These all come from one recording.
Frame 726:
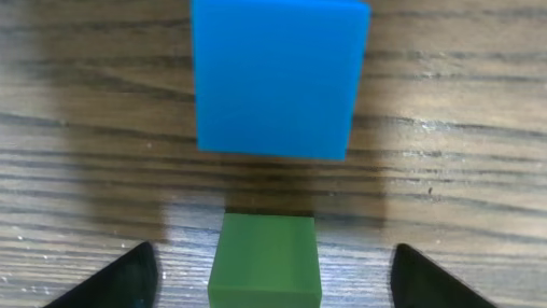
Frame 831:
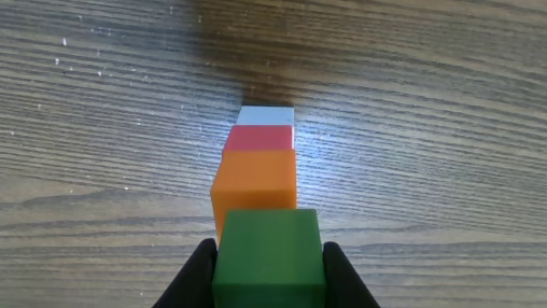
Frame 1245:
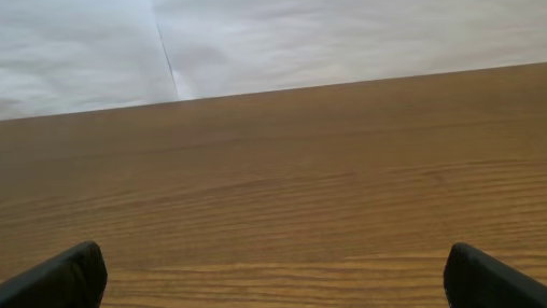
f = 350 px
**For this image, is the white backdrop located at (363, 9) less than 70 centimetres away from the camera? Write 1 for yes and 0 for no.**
1

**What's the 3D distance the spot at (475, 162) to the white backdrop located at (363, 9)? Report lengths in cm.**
29.7 centimetres.

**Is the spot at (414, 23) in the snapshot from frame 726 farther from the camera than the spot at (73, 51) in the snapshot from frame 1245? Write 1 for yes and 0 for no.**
0

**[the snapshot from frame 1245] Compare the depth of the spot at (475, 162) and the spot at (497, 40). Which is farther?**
The spot at (497, 40).

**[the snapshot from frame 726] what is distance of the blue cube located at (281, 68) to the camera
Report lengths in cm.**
5.4 centimetres.

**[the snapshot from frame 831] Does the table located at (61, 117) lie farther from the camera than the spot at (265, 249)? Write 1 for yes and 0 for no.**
1

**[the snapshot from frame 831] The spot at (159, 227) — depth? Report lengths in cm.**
21.2 centimetres.

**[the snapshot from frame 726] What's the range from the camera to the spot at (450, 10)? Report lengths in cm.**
7.5 centimetres.

